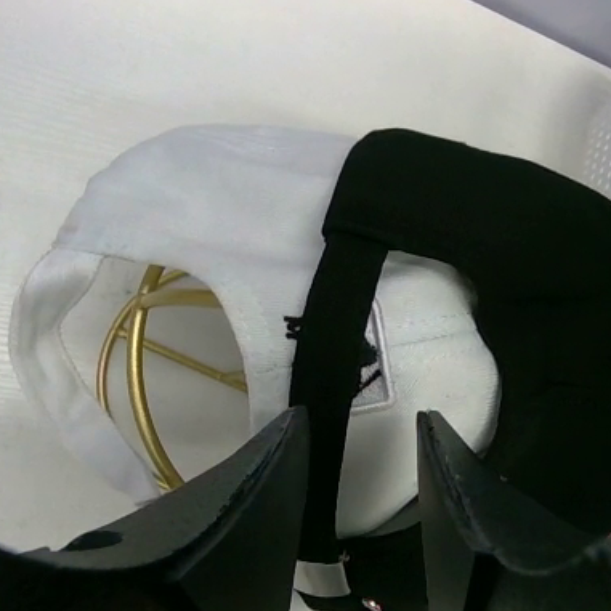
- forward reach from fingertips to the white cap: 2.4 in
